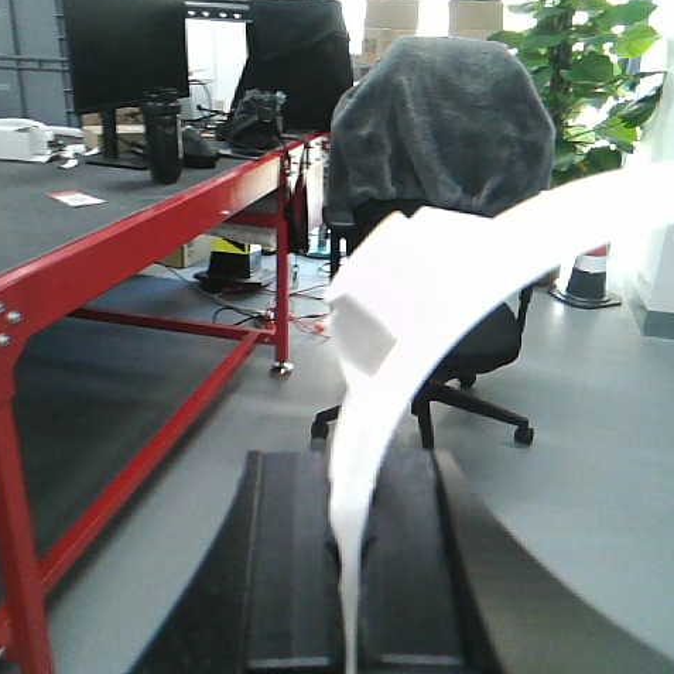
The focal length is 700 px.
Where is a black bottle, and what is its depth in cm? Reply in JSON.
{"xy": [164, 137], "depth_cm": 160.1}
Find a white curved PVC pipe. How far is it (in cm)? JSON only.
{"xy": [488, 256], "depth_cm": 9.1}
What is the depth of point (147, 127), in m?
1.596
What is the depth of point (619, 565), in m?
1.700
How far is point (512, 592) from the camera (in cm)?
7.3
